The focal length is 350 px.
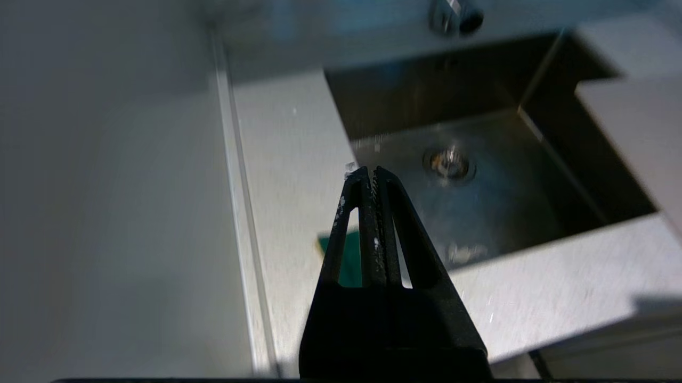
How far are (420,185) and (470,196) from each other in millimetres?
110

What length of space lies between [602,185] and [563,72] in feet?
0.798

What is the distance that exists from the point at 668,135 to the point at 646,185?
0.448 ft

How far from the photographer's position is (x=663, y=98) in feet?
1.998

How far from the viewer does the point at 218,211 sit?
0.329 meters

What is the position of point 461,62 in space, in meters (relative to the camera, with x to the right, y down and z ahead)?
(0.234, -0.263, 0.670)

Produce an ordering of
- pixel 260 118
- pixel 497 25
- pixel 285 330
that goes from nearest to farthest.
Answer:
1. pixel 285 330
2. pixel 260 118
3. pixel 497 25

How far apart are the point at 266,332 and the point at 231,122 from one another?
0.260 m

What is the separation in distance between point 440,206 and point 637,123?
357mm

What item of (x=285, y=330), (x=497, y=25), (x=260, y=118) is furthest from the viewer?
(x=497, y=25)

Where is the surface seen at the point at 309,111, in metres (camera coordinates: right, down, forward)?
(-0.048, -0.128, 0.517)

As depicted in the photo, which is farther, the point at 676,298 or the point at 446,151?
the point at 446,151

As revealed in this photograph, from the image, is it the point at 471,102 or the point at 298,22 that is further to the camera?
the point at 471,102

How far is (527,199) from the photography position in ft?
2.390

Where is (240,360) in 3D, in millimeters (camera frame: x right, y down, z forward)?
(-87, 141, 292)

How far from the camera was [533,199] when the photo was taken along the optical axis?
0.728 m

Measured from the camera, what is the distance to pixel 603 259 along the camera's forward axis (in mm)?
436

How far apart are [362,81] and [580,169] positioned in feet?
1.600

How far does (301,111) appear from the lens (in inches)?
20.28

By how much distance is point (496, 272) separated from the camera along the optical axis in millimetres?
413

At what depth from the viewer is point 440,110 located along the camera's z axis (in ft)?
2.520

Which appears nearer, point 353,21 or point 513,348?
point 513,348

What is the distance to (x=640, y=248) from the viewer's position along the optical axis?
1.478 ft
